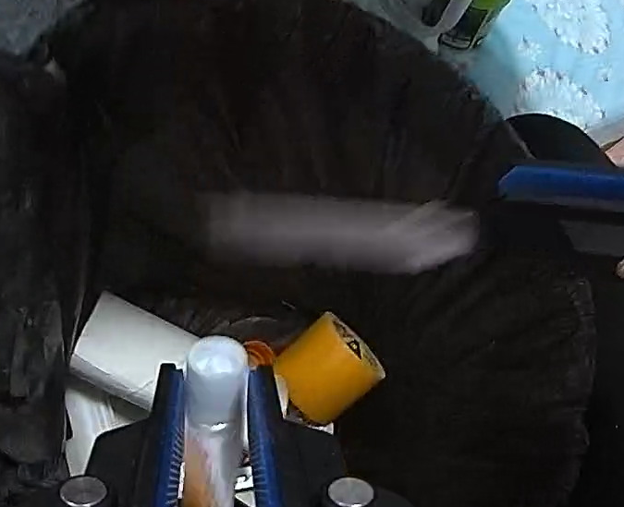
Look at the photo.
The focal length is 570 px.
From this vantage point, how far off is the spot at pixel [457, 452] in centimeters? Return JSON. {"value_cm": 24.1}
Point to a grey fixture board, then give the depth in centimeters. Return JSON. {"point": null, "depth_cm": null}
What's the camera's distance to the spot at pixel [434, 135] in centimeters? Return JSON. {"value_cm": 22.7}
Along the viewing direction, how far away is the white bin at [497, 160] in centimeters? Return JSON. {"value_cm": null}
